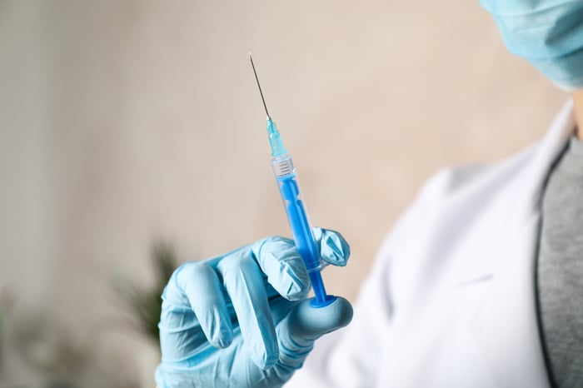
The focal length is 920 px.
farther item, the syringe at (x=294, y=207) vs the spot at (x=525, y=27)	the spot at (x=525, y=27)
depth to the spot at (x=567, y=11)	54.9 cm
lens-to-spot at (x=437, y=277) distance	68.9 cm
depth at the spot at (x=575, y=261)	57.3 cm
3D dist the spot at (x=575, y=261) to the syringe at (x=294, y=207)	21.0 cm
